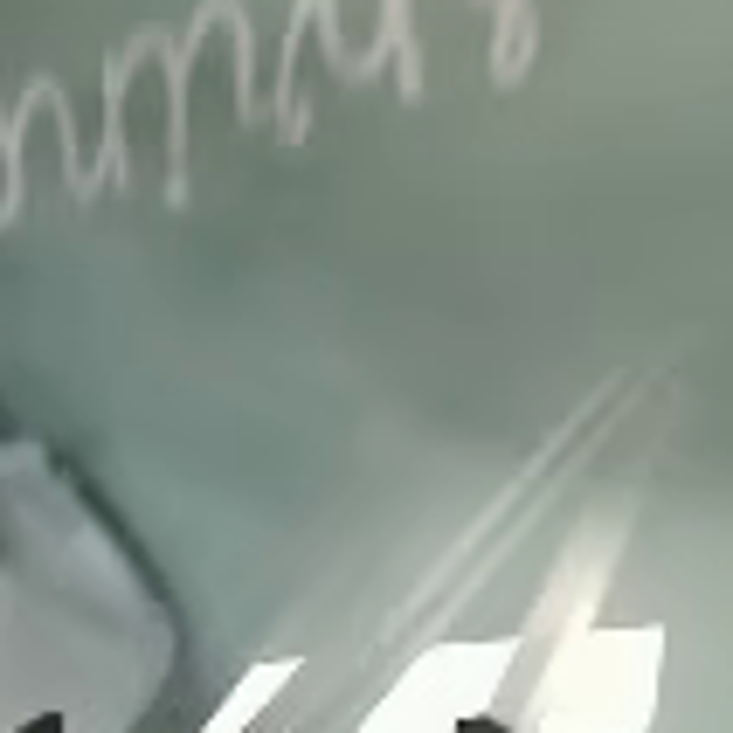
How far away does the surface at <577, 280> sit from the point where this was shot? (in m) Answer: 0.182
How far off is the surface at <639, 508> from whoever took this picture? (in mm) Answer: 192
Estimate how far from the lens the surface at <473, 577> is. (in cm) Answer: 21.0
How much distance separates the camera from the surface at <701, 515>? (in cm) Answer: 18.8
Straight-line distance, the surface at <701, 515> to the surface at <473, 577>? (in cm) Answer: 3.5
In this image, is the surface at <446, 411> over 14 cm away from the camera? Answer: Yes
